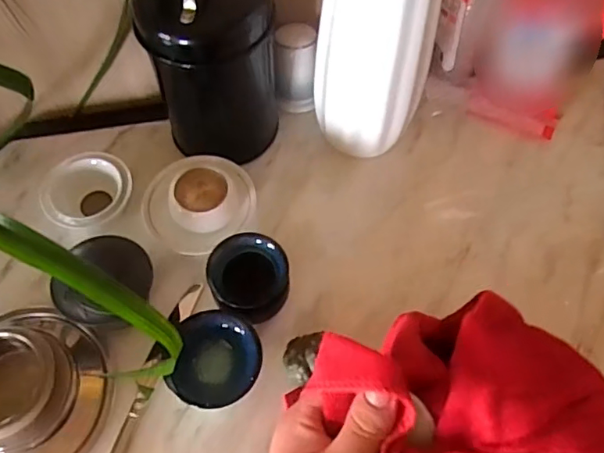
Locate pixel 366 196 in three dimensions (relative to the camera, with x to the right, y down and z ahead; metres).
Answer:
(0.058, -0.027, 0.486)

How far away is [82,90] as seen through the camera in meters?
0.501

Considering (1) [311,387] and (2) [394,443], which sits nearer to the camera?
(2) [394,443]

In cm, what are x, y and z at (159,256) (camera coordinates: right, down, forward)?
(-11.9, 2.5, 45.2)

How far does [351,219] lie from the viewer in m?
0.477

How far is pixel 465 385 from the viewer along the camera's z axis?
0.842 ft

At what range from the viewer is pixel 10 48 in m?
0.460

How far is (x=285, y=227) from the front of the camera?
18.34 inches

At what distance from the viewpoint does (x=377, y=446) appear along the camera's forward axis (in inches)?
9.83

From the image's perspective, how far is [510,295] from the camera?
0.442 meters

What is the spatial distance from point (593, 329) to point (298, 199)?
0.863 feet

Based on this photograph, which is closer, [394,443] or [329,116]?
[394,443]

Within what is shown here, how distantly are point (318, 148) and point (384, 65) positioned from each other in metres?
0.133

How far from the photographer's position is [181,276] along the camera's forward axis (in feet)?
1.475

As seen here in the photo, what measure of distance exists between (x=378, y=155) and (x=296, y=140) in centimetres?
8.3

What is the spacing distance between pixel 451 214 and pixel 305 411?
26.5cm

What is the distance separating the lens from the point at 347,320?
441mm

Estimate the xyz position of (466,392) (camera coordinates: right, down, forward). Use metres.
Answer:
(0.077, 0.078, 0.255)

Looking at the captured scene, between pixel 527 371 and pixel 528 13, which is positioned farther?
pixel 528 13

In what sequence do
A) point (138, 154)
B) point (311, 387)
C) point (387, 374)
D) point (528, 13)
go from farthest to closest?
point (138, 154), point (528, 13), point (311, 387), point (387, 374)

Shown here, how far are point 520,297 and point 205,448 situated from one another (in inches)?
10.76

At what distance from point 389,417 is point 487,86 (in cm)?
35.1

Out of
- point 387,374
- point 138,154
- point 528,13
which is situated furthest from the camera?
point 138,154
